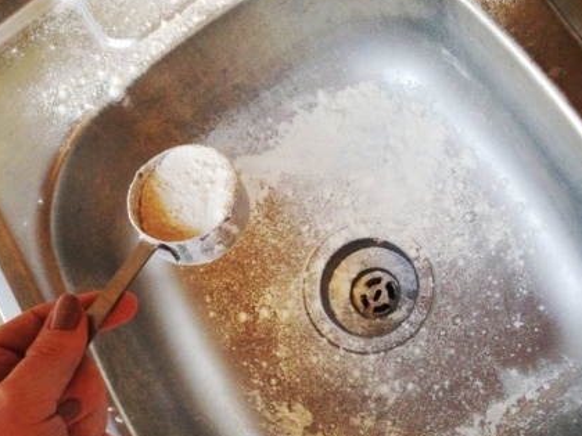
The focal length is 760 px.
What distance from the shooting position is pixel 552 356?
2.59ft

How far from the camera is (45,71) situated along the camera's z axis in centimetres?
81

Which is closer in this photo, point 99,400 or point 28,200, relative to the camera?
point 99,400

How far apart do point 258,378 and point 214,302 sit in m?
0.10

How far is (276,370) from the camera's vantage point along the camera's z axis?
84 centimetres

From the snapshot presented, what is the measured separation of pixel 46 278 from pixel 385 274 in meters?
0.37

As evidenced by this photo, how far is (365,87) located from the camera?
89cm

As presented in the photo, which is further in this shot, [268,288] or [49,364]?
[268,288]

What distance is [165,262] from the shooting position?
870 millimetres

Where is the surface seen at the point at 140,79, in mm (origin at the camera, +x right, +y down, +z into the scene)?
(-160, -147, 808)

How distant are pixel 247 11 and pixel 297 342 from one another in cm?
37

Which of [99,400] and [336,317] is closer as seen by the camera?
[99,400]

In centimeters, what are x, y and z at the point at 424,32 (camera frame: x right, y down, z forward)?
(15, -20, 83)

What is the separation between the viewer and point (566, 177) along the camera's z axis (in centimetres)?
76

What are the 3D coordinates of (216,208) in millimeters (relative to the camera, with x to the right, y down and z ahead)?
(-75, -10, 767)

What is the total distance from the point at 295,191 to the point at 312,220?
0.13 ft

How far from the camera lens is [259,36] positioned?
0.84 m

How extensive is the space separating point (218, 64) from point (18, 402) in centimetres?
43

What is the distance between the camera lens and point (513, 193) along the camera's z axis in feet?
2.73

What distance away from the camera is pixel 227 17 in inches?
31.5

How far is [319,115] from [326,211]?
4.5 inches
